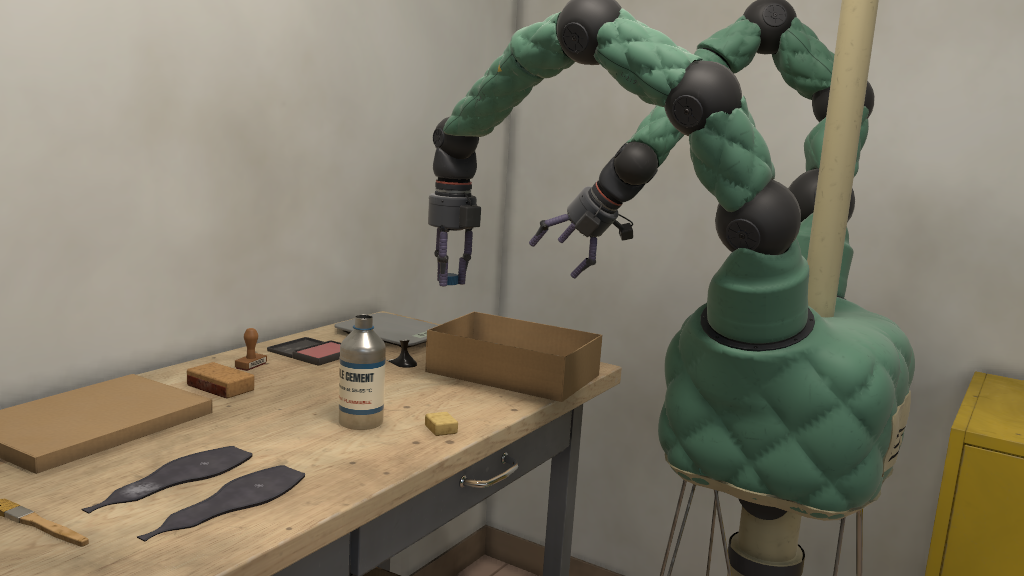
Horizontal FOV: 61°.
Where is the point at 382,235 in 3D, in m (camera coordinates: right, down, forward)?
(-0.314, -0.127, 2.130)

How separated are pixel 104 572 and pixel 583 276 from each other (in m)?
1.681

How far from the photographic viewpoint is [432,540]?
2.547 metres

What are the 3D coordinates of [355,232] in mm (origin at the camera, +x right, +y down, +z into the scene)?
(-365, -129, 2046)

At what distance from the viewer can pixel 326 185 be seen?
6.366ft

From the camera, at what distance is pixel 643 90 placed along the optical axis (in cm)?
120.7

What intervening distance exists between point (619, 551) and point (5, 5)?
201.6cm

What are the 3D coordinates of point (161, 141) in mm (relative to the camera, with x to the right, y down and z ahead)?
(-627, -262, 1571)

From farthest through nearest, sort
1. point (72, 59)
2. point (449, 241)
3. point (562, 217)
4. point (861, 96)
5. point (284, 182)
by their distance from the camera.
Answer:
1. point (449, 241)
2. point (284, 182)
3. point (562, 217)
4. point (72, 59)
5. point (861, 96)

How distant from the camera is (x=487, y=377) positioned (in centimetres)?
164.8

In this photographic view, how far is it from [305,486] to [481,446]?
310 mm

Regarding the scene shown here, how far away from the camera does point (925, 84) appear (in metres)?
1.940

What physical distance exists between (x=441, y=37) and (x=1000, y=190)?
4.373 feet

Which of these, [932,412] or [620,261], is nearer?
[932,412]

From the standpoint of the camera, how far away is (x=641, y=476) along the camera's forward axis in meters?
2.468

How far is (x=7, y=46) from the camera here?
4.334ft

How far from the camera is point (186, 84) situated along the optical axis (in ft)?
5.233

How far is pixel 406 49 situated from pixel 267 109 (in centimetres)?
45.7

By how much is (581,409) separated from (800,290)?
0.692 meters

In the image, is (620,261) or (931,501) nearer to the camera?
(931,501)

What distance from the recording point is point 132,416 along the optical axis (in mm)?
1333

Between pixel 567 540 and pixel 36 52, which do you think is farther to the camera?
pixel 567 540

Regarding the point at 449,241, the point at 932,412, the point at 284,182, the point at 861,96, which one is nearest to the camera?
the point at 861,96
